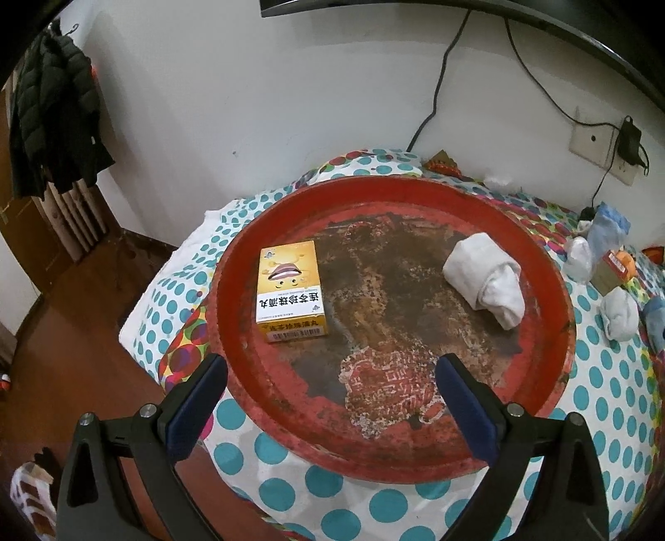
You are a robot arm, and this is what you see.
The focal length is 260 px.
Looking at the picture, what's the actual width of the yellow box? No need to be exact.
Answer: 5cm
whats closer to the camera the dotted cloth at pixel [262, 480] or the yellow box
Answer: The dotted cloth
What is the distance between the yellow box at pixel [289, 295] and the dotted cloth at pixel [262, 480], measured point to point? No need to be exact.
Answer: 14cm
